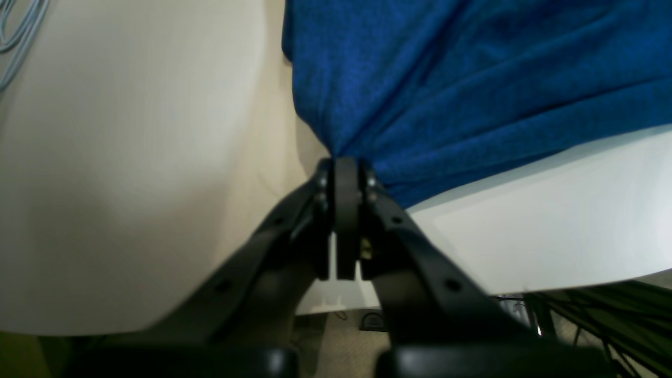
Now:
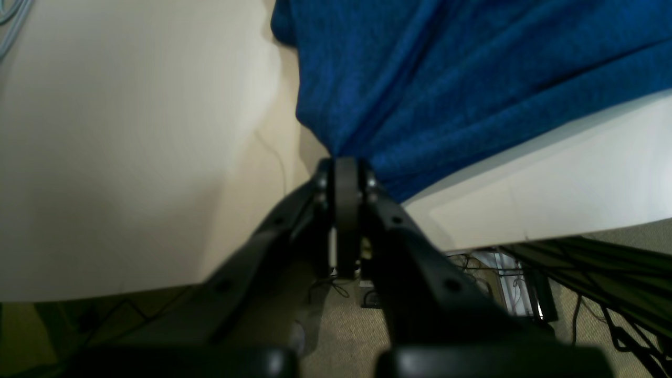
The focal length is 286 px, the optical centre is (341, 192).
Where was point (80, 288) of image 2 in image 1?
[80, 322]
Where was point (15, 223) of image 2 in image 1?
[18, 253]
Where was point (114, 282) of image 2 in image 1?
[115, 316]
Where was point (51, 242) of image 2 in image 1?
[53, 274]
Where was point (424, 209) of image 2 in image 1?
hidden
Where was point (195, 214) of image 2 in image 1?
[199, 252]
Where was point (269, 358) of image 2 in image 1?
on the gripper
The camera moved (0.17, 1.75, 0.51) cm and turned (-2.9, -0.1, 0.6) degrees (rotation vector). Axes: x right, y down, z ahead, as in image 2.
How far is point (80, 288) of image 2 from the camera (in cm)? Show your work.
Same point in image 1: (80, 322)
Lens distortion: small
Corrected for the turn = (80, 322) rotated by (2.9, 0.1, -0.6) degrees = (88, 307)
Parallax in y = 307 − 288 = 19 px
Pixels from centre = 307 − 192 = 115 px
Depth = (focal length × move down − pixels from centre × move ahead) ÷ parallax = (286 × 1.75 − 115 × 0.51) ÷ 19 = (500.5 − 58.65) ÷ 19 = 441.85 ÷ 19 = 23.3 cm
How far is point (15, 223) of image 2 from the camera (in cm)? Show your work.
Same point in image 1: (18, 253)
Lens distortion: too large to triangulate
Depth ≈ 24.8 cm
